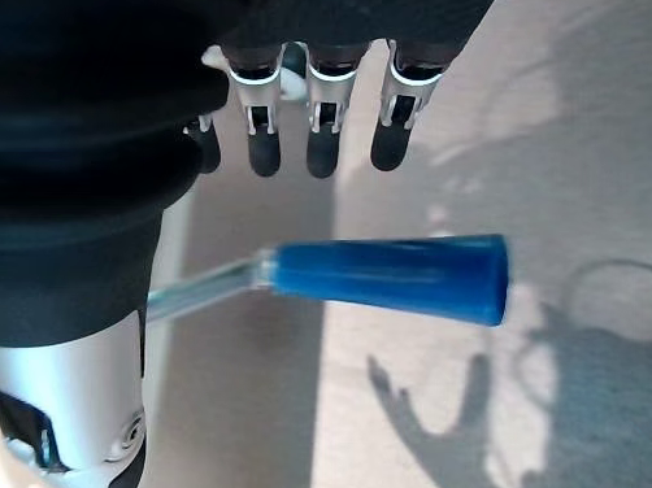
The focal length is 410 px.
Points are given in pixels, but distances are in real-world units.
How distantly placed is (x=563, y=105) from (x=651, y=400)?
27.8 centimetres

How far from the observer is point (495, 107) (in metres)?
0.472

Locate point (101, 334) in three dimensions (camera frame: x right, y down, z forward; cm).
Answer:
(-5.3, 2.1, 9.2)

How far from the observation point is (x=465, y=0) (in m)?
0.098

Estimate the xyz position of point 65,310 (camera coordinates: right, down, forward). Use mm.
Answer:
(-49, 13, 72)

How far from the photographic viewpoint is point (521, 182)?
0.446 meters

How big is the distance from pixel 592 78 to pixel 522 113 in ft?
0.207

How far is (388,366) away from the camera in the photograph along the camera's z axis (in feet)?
1.505

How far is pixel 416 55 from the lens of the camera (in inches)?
5.83

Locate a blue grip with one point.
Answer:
(390, 278)

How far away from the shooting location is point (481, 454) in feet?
1.350

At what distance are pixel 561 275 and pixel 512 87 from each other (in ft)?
0.671

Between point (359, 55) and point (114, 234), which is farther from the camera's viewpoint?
point (359, 55)

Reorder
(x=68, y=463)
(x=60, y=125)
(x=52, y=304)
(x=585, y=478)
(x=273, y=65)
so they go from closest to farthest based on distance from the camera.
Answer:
(x=60, y=125) < (x=52, y=304) < (x=68, y=463) < (x=273, y=65) < (x=585, y=478)

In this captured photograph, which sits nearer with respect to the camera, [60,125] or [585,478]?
[60,125]

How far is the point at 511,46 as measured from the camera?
47.6 cm

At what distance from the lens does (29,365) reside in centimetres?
7.9

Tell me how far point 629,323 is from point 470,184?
189mm
